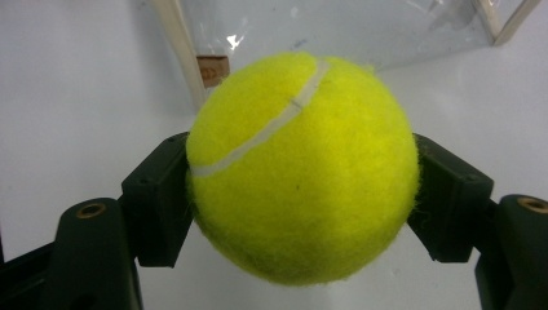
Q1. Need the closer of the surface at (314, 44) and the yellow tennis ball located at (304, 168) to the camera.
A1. yellow tennis ball located at (304, 168)

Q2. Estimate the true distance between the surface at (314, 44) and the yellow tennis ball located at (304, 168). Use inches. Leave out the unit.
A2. 6.9

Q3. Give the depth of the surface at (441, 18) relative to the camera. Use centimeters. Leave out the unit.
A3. 22.1

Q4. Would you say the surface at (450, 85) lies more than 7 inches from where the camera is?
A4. yes

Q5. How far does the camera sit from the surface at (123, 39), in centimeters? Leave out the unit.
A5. 21.5

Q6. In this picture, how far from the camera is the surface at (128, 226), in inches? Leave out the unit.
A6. 2.8

